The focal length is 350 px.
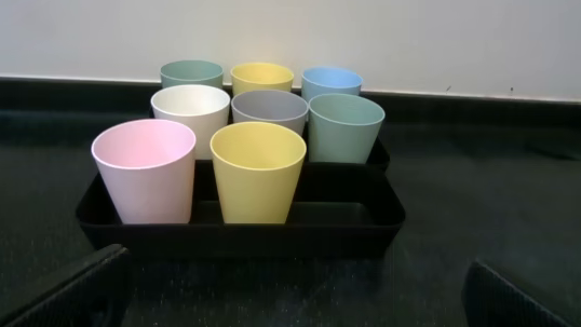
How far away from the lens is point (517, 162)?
0.469 metres

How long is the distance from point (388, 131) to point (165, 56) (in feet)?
1.064

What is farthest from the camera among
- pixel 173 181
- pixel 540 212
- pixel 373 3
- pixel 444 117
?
pixel 444 117

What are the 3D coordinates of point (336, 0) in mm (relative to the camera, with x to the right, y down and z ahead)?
(57, -202, 436)

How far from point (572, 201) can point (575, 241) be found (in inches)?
3.15

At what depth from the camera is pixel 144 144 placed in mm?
285

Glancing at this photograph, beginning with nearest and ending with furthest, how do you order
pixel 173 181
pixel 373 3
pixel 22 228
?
1. pixel 173 181
2. pixel 22 228
3. pixel 373 3

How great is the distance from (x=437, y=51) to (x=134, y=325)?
0.478m

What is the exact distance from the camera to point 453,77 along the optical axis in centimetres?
50.7

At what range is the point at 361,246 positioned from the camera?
29.0 centimetres

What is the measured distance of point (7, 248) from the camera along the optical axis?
0.910 feet

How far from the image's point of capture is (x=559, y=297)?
286mm

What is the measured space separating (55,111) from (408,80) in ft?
1.639

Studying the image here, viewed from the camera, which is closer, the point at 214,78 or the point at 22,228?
the point at 22,228

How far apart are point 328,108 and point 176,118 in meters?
0.160

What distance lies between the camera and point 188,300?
253 mm

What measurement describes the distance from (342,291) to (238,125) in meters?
0.158

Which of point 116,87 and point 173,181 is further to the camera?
point 116,87

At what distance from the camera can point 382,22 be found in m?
0.456

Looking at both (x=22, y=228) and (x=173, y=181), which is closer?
(x=173, y=181)

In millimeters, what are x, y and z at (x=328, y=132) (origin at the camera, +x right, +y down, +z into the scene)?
(36, -29, 330)

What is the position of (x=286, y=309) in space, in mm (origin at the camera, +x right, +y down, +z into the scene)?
(-3, 107, 256)

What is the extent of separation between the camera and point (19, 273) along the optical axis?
259 millimetres
